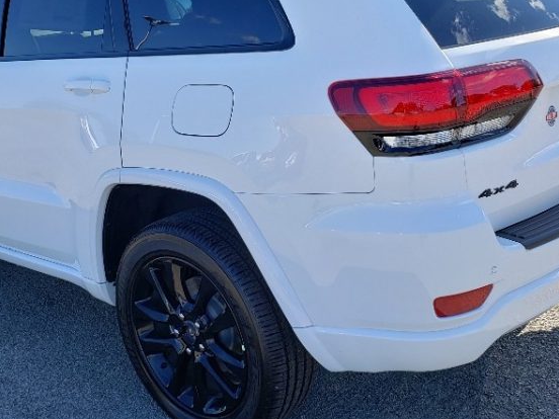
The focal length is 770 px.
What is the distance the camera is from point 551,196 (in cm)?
258

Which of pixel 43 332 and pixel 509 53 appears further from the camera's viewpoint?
pixel 43 332

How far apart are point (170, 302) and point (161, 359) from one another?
0.29m

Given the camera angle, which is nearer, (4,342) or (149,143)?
(149,143)

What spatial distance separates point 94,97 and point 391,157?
48.5 inches

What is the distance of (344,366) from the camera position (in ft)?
8.11

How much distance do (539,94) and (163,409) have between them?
5.91ft

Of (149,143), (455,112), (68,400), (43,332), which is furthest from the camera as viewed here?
(43,332)

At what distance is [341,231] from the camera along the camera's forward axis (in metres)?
2.27

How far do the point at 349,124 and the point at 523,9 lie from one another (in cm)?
83

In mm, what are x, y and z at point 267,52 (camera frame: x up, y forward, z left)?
(495, 2399, 37)

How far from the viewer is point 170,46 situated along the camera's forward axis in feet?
8.88

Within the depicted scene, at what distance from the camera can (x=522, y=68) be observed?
232cm

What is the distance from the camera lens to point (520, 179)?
238 cm

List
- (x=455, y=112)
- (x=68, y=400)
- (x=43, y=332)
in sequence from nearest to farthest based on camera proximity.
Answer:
(x=455, y=112)
(x=68, y=400)
(x=43, y=332)

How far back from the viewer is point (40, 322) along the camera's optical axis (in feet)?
12.8

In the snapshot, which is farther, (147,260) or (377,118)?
(147,260)

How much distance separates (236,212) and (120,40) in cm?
90

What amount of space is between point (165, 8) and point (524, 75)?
128cm

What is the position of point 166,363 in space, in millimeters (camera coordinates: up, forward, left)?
(-597, 3009, 439)

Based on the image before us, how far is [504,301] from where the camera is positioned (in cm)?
238

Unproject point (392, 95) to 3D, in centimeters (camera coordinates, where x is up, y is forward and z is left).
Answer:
(32, 217, -32)

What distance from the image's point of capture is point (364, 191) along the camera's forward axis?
2232 millimetres
